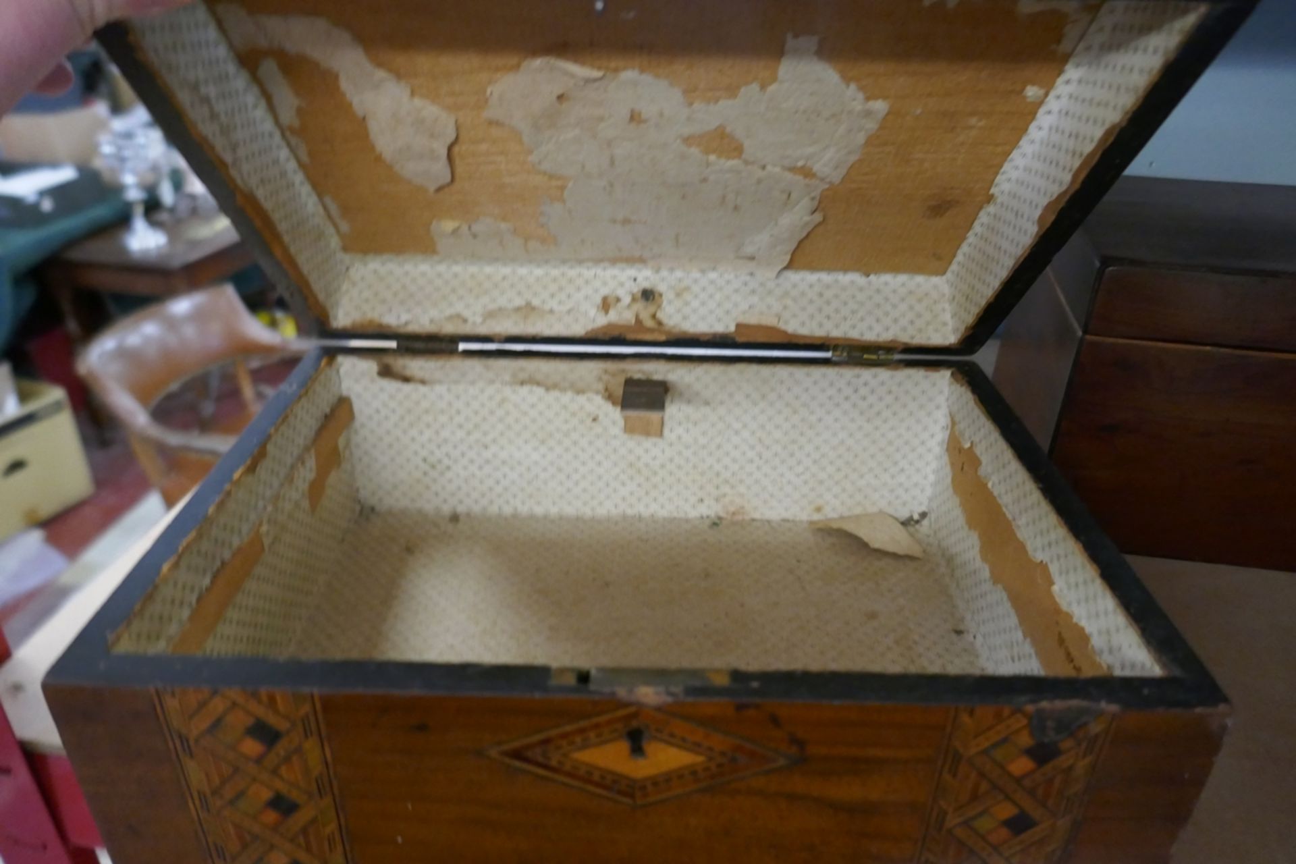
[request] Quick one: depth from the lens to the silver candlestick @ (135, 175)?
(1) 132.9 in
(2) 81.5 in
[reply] (2) 81.5 in
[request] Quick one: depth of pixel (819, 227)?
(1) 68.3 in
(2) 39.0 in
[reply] (2) 39.0 in
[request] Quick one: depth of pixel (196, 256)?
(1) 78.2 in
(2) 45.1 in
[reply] (1) 78.2 in
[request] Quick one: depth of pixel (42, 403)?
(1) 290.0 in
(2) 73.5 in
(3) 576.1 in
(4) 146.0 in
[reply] (2) 73.5 in
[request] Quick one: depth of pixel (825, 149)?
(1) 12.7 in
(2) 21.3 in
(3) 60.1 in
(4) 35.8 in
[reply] (4) 35.8 in
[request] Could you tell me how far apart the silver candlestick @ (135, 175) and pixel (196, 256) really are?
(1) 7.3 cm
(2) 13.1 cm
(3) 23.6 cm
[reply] (3) 23.6 cm
